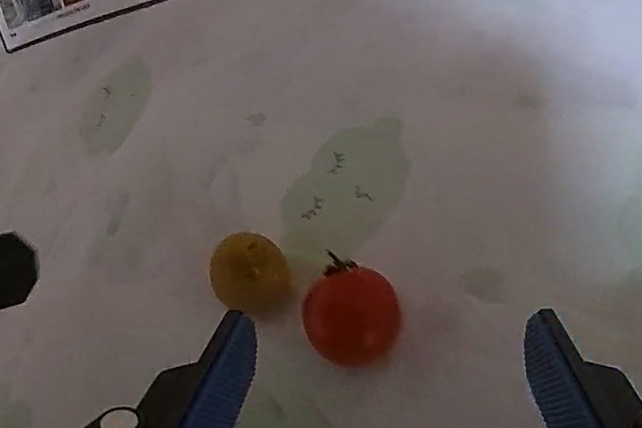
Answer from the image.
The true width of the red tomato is 3 centimetres.
